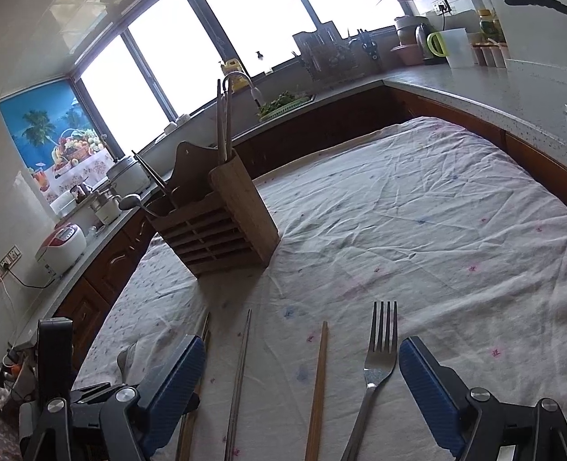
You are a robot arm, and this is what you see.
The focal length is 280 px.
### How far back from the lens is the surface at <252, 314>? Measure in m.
around 0.286 meters

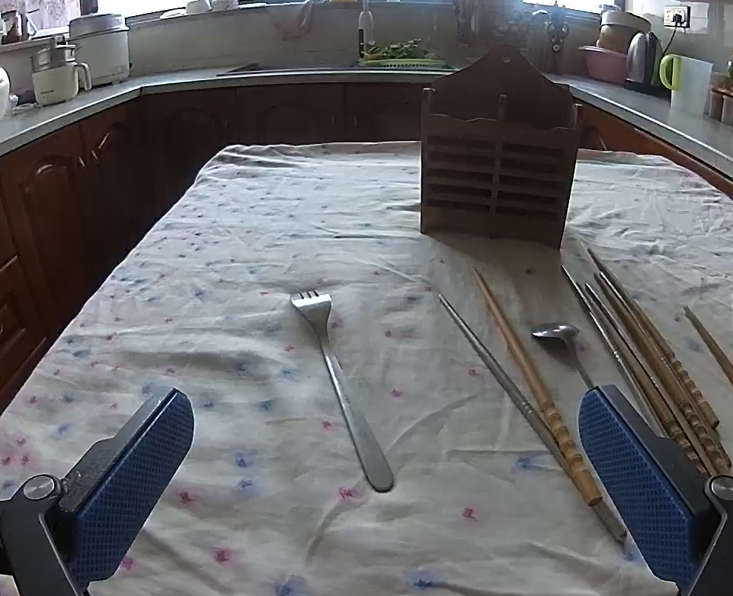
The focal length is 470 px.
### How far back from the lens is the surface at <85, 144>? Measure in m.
around 1.107 meters

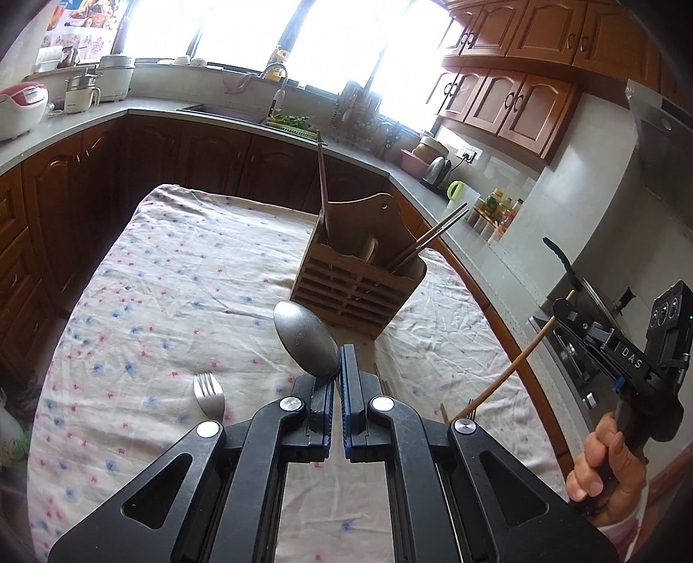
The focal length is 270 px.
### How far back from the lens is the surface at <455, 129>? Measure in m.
around 1.569 meters

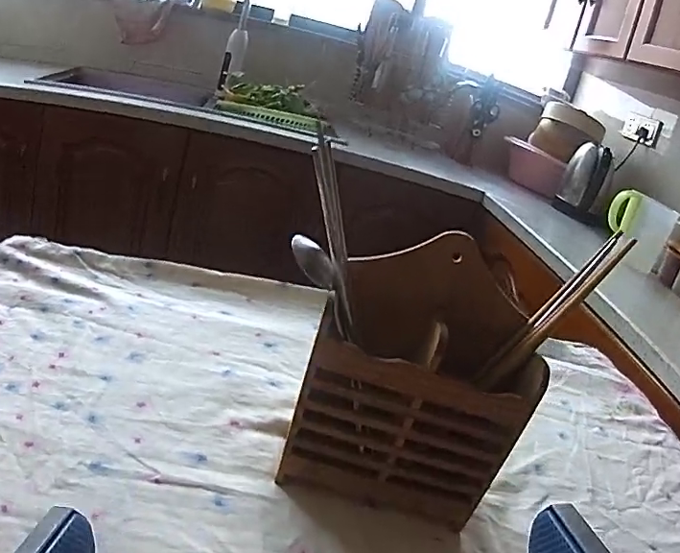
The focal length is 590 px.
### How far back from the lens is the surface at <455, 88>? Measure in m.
around 1.691 meters

